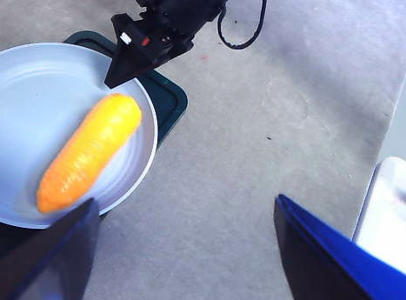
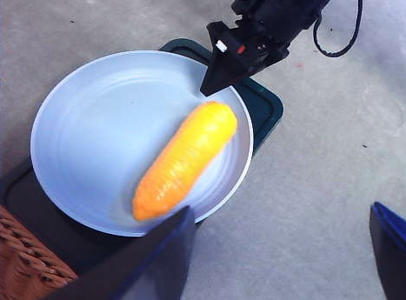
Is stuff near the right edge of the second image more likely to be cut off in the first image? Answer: No.
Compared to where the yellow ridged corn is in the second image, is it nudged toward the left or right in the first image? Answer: Left.
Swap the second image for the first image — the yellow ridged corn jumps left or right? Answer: Left.
